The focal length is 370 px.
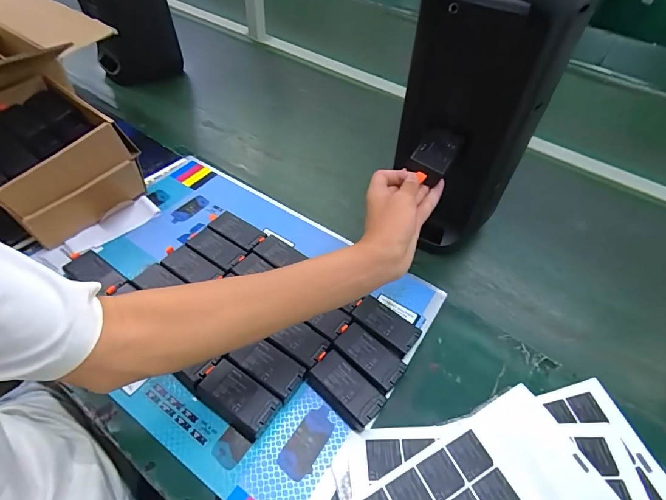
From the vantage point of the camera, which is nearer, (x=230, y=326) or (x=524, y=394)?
(x=230, y=326)

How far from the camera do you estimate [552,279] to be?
23.26 inches

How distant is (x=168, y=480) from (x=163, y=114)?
2.351ft

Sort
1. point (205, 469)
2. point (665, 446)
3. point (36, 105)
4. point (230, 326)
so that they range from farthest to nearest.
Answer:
point (36, 105)
point (665, 446)
point (205, 469)
point (230, 326)

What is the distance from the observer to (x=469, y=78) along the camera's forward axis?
432 millimetres

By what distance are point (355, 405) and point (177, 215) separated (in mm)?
417

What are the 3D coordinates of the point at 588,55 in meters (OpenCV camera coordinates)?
(0.808, -0.616, 1.176)

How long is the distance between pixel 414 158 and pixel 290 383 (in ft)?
0.999

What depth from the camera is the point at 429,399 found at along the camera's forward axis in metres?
0.449

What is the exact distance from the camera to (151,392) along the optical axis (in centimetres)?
43.2

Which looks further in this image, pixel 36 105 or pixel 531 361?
pixel 36 105

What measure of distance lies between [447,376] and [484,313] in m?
0.133

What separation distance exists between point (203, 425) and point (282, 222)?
0.329 meters

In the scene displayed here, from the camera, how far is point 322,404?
439 millimetres

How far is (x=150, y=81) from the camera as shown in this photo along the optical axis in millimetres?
857

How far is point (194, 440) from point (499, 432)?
0.341 meters

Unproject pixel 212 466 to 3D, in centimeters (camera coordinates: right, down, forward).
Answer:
(-12.7, 22.7, 39.0)

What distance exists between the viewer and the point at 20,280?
0.263 meters

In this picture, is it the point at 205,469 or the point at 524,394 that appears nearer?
the point at 205,469

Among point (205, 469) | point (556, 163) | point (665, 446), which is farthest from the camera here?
point (556, 163)

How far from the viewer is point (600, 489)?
394 millimetres

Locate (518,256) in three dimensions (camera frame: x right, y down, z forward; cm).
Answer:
(29.8, 1.1, 59.7)

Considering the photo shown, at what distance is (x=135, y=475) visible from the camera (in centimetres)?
47.0
